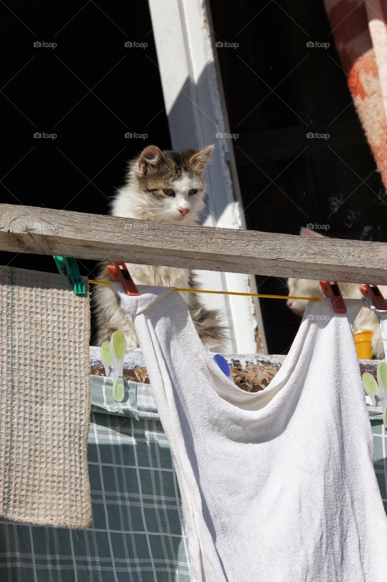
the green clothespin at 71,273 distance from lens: 1.58 m
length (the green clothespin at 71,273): 0.07 m
